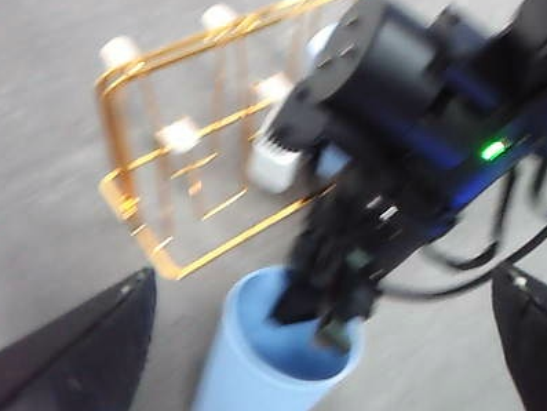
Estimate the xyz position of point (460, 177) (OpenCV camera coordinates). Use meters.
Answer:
(0.091, -0.014, 0.298)

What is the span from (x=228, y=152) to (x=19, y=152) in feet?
0.62

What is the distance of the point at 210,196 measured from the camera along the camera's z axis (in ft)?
1.88

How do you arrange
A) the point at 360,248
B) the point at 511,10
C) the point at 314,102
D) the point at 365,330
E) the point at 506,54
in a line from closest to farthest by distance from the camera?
the point at 506,54, the point at 314,102, the point at 360,248, the point at 365,330, the point at 511,10

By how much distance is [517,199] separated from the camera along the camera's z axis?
57.8 cm

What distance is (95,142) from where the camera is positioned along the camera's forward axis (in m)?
0.61

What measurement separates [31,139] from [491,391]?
461mm

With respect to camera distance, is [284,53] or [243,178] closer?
[243,178]

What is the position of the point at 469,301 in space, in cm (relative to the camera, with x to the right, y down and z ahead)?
(16.2, 7.9, 51.4)

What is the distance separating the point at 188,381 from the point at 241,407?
10.7 cm

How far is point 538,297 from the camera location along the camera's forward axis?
0.11 metres

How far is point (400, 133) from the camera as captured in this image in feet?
0.95

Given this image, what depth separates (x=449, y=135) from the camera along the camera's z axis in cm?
28.6

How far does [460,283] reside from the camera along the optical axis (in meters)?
0.52

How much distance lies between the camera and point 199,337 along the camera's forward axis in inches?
19.43

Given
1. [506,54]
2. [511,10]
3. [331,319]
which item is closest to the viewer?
[506,54]

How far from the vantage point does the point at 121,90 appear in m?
0.65

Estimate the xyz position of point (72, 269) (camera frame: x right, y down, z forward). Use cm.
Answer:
(-16.1, 5.1, 52.7)

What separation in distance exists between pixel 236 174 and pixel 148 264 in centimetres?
11.8

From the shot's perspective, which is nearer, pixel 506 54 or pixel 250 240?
pixel 506 54

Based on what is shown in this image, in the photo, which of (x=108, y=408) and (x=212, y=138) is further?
(x=212, y=138)

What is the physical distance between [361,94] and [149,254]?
30.2 centimetres

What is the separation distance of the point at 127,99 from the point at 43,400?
0.58 m
